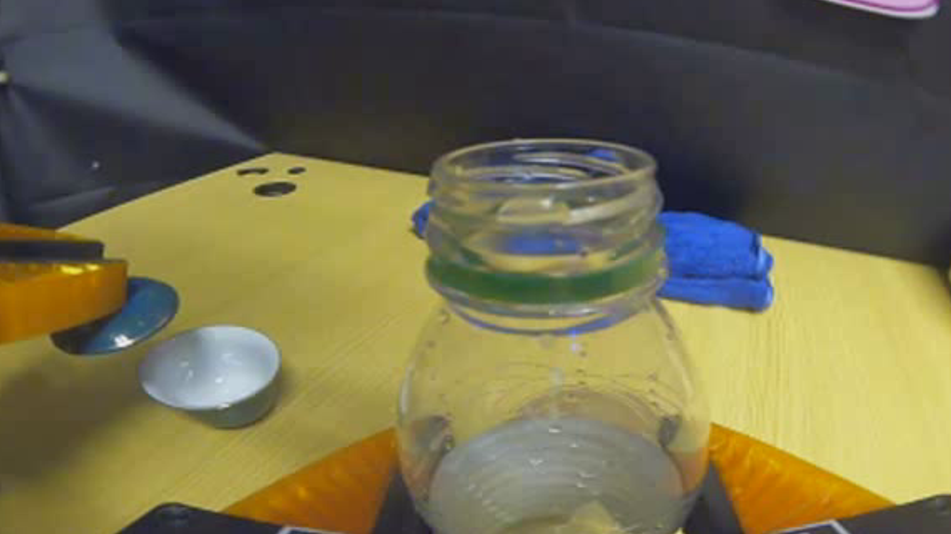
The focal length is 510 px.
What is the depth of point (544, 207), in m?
0.079
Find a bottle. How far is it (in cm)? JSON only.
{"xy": [553, 414], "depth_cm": 8.6}
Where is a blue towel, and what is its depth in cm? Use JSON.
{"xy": [729, 284], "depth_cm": 41.5}
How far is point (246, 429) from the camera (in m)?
0.230
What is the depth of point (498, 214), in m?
0.079
